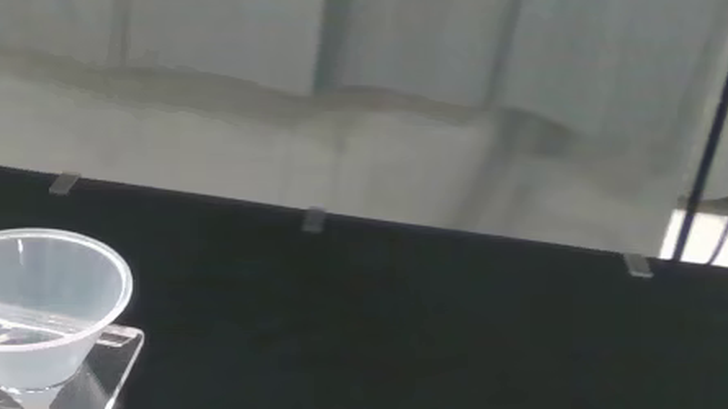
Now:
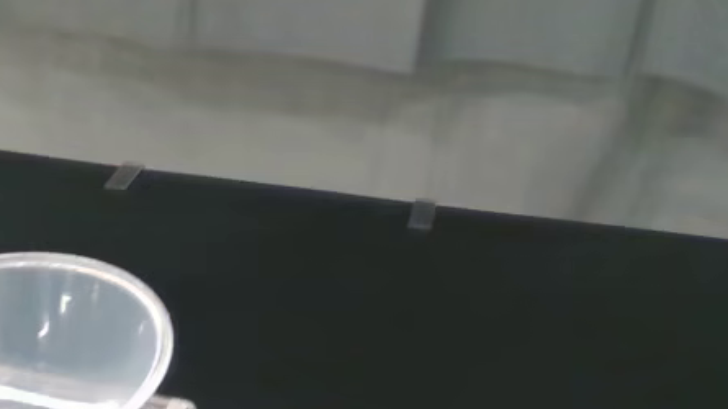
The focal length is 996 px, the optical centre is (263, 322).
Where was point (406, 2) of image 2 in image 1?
[307, 38]
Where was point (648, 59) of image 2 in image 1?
[506, 94]
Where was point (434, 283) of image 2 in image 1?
[323, 272]
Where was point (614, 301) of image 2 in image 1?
[462, 288]
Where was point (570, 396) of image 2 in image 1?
[422, 358]
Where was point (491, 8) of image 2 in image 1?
[378, 46]
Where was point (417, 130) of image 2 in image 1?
[318, 146]
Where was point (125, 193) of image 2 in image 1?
[66, 197]
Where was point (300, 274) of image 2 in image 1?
[214, 263]
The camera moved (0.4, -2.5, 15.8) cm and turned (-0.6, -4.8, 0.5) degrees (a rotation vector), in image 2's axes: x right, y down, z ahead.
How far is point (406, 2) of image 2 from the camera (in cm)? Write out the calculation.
Same point in image 1: (307, 38)
Lens distortion: small
Without the rotation = (307, 38) rotated by (0.6, 4.8, -0.5) degrees = (389, 24)
Shift in y = 24 − 2 = 22 px
Pixels from centre = 24 − 322 = -298 px
Depth = (focal length × move down − pixels from centre × move ahead) ÷ shift = (996 × (-2.5) − (-298) × 15.8) ÷ 22 = (-2490 − (-4708.4)) ÷ 22 = 2218.4 ÷ 22 = 100.8 cm
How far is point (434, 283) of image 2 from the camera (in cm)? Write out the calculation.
Same point in image 1: (323, 272)
Lens distortion: small
Without the rotation = (323, 272) rotated by (0.6, 4.8, -0.5) degrees = (407, 260)
Shift in x = 407 − 434 = -27 px
Pixels from centre = 407 − 263 = 144 px
Depth = (focal length × move right − pixels from centre × move ahead) ÷ shift = (996 × 0.4 − 144 × 15.8) ÷ (-27) = (398.4 − 2275.2) ÷ (-27) = -1876.8 ÷ (-27) = 69.5 cm
